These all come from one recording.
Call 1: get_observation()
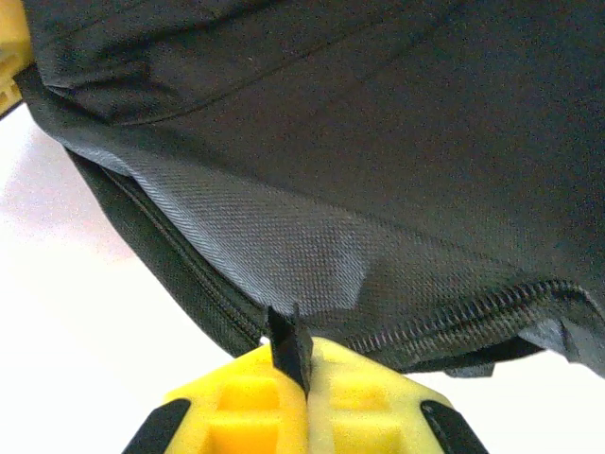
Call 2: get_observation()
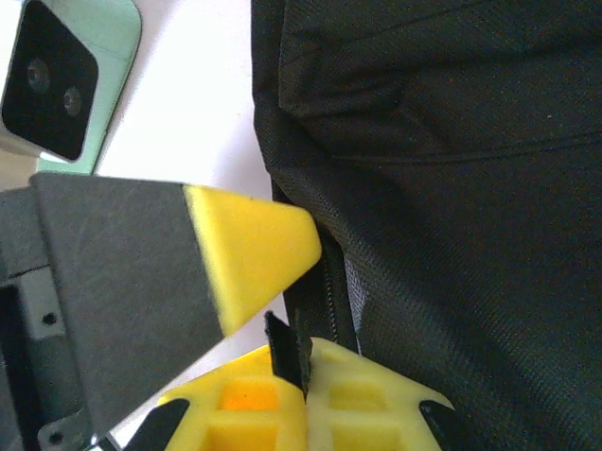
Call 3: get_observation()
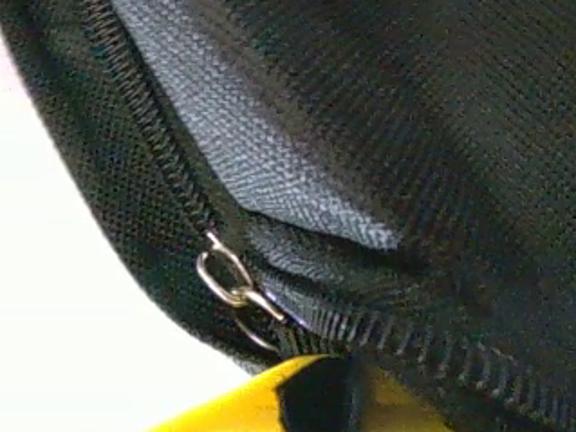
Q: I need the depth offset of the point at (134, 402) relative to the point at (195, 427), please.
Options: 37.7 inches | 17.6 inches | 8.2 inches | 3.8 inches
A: 8.2 inches
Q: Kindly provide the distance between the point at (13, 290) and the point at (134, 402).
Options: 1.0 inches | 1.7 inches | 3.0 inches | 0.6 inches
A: 3.0 inches
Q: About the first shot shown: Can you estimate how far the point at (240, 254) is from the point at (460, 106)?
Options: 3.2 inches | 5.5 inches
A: 5.5 inches
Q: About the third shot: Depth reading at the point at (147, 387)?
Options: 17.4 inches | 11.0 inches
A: 11.0 inches
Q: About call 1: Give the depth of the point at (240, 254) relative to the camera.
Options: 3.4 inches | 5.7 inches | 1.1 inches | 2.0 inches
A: 5.7 inches
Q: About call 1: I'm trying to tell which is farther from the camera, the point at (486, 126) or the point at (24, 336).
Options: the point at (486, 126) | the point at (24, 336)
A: the point at (24, 336)
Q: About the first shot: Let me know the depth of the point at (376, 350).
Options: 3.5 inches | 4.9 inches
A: 4.9 inches
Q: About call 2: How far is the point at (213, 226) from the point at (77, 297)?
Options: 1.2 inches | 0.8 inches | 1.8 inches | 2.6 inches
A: 1.2 inches
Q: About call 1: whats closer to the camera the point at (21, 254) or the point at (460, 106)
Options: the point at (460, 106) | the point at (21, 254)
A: the point at (460, 106)
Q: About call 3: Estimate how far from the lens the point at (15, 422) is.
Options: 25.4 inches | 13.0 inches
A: 13.0 inches
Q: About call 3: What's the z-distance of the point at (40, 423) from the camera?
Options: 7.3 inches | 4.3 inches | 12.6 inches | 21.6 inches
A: 12.6 inches
